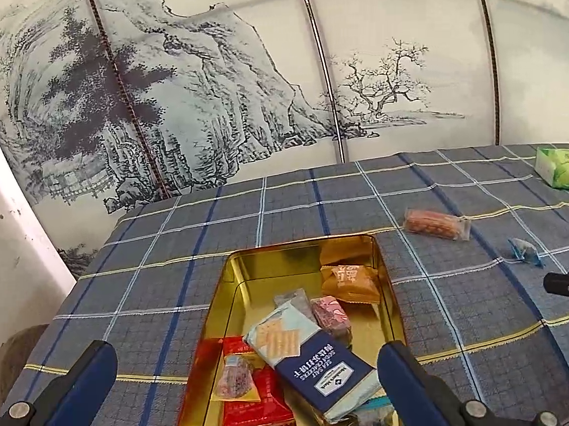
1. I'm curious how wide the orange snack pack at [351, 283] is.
3.9 cm.
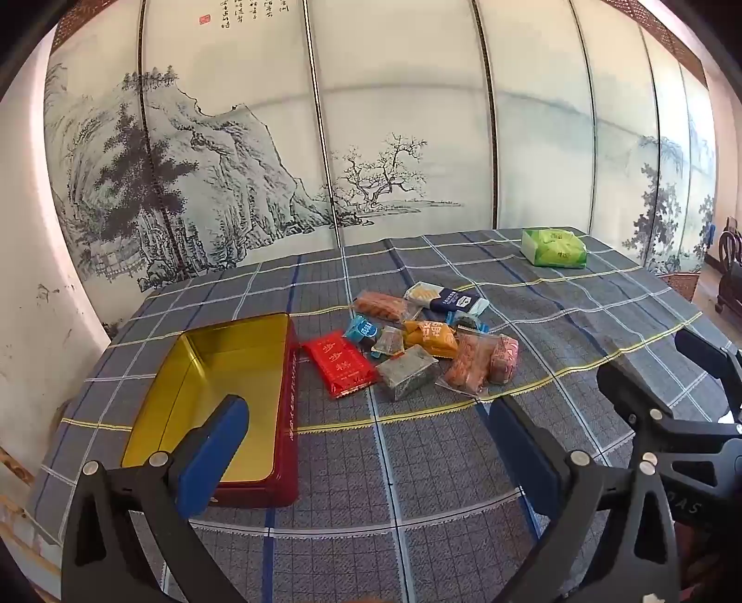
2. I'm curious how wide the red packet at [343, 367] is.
5.2 cm.
